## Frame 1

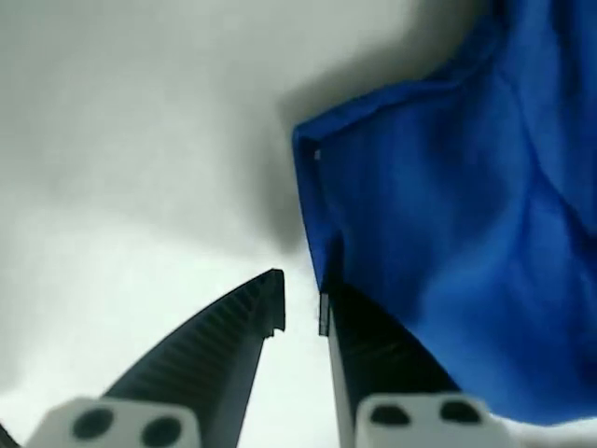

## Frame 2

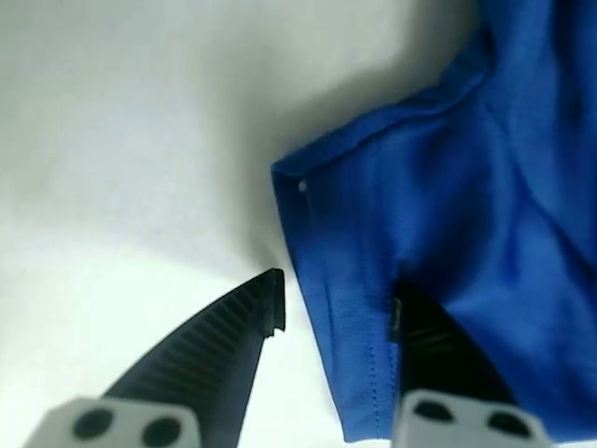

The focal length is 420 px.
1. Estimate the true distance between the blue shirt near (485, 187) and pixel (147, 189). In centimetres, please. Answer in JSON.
{"estimate_cm": 9.5}
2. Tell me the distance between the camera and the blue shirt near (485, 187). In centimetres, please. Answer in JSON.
{"estimate_cm": 11.7}
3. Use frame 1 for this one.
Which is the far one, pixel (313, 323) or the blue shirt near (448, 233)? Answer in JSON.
{"estimate": "pixel (313, 323)"}
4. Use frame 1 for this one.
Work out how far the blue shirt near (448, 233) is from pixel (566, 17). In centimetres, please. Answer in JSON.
{"estimate_cm": 5.6}
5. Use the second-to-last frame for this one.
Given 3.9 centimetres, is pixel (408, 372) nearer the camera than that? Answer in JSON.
{"estimate": false}
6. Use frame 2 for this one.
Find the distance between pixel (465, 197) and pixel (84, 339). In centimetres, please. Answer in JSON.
{"estimate_cm": 13.5}
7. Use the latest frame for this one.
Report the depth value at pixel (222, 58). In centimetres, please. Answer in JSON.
{"estimate_cm": 10.5}
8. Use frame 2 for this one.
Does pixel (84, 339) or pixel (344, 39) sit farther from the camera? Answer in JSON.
{"estimate": "pixel (84, 339)"}
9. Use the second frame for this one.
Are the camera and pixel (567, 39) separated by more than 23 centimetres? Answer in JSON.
{"estimate": false}
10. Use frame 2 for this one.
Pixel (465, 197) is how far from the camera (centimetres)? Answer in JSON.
{"estimate_cm": 11.8}
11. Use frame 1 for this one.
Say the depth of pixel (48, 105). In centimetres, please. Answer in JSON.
{"estimate_cm": 11.2}
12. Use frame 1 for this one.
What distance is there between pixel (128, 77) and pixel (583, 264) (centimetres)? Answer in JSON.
{"estimate_cm": 13.3}
